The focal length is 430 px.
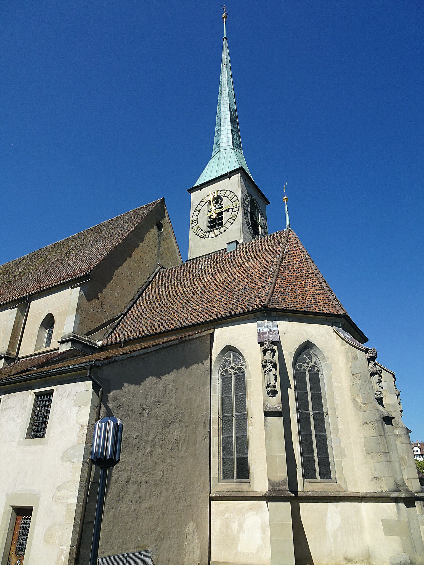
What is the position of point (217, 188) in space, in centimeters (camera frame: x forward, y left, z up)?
(2320, -32, 510)

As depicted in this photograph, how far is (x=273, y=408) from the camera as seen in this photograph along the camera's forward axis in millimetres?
10141

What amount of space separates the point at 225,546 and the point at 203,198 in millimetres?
17419

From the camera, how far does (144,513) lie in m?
8.80

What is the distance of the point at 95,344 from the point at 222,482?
20.8 feet

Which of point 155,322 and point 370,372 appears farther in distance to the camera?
point 155,322

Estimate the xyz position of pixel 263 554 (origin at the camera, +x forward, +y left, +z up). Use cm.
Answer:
(942, -114, -603)

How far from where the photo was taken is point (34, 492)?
27.9ft

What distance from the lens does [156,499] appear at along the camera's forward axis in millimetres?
9188

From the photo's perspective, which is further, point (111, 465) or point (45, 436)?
point (45, 436)

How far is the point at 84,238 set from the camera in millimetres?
20922

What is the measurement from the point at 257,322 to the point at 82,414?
16.9 ft

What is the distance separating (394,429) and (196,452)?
4939 mm

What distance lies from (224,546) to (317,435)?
135 inches

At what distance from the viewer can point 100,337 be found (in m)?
15.1

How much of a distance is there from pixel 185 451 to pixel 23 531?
3.72 meters

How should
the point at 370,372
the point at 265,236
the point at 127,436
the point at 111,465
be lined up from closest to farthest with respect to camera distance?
the point at 111,465 → the point at 127,436 → the point at 370,372 → the point at 265,236

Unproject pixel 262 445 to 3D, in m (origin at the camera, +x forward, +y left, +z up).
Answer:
(10.52, -1.26, -4.04)

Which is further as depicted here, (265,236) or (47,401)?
(265,236)

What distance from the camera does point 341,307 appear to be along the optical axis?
41.0 feet

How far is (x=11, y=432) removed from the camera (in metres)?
9.76

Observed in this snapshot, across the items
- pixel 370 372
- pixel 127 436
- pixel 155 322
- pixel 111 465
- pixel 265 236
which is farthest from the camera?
pixel 265 236

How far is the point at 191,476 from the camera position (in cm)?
1031
